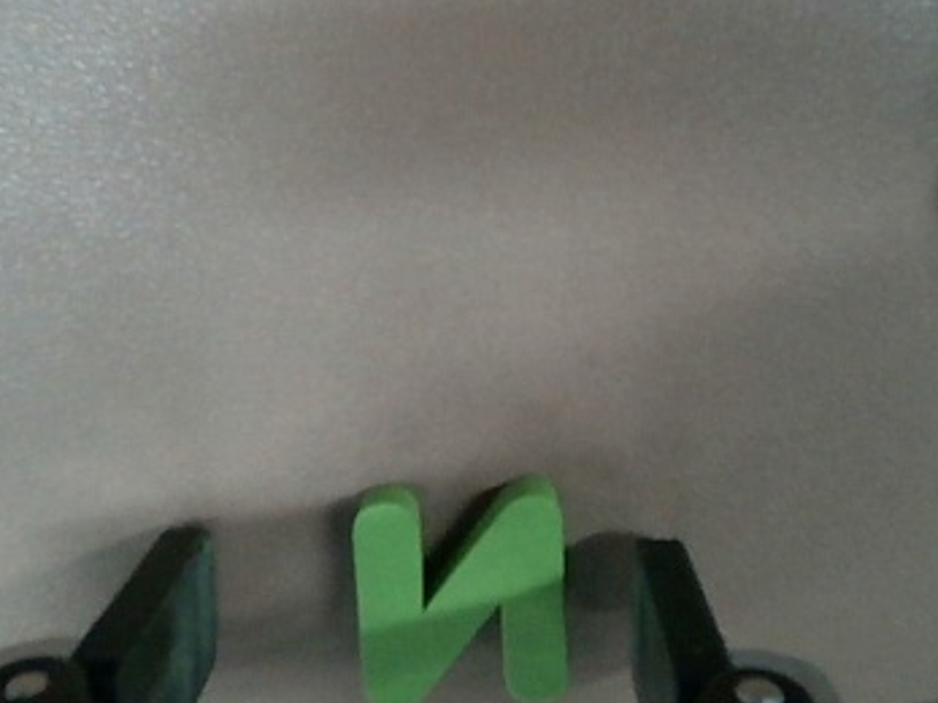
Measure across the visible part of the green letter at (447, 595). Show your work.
Real span ≈ 2.9 cm
Edges: (358, 600), (561, 589)
Span in pixels = √((561 − 358)² + (600 − 589)²) = 203 px
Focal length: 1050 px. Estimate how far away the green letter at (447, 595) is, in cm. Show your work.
Depth = focal length × real span / span in pixels = 1050 × 2.9 / 203 = 15.0 cm
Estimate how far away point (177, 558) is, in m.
0.15
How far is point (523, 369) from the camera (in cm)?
15.2
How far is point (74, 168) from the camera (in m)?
0.15
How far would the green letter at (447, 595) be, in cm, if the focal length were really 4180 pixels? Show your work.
Depth = focal length × real span / span in pixels = 4180 × 2.9 / 203 = 59.7 cm
